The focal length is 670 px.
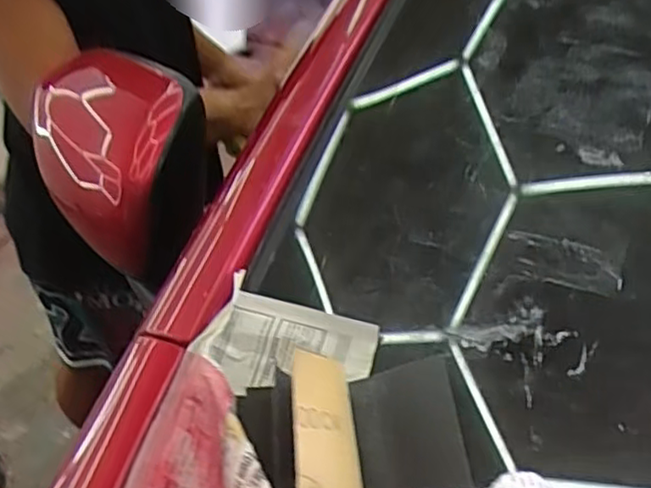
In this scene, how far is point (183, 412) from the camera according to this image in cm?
36.1

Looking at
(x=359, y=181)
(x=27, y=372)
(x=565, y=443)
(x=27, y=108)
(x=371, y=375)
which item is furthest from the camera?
(x=27, y=372)

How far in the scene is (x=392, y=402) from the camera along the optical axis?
34.0cm

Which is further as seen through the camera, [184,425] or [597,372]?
[184,425]

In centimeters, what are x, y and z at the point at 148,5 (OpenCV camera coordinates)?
(-26.8, -36.1, 102.1)

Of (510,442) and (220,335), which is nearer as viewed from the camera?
(510,442)

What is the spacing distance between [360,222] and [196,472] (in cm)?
16.2

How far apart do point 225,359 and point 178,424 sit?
42 millimetres

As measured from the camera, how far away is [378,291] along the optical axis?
0.373m

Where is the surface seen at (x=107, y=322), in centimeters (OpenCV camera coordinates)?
(-38.6, 13.9, 119.4)

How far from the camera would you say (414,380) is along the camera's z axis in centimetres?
33.8

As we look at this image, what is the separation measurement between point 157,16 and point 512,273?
82.8cm

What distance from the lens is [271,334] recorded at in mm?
372

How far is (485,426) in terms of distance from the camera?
0.321 metres

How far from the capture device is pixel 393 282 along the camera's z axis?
373 millimetres

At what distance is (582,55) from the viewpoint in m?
0.417

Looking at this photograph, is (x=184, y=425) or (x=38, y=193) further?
(x=38, y=193)

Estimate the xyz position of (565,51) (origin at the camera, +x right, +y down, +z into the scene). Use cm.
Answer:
(14.7, -11.8, 41.3)

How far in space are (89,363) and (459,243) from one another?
1089 millimetres

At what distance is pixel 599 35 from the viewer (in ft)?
1.385

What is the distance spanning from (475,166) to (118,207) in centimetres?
33.2

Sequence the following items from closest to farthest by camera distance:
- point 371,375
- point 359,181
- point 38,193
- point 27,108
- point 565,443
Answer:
1. point 565,443
2. point 371,375
3. point 359,181
4. point 27,108
5. point 38,193

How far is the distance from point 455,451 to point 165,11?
36.15 inches
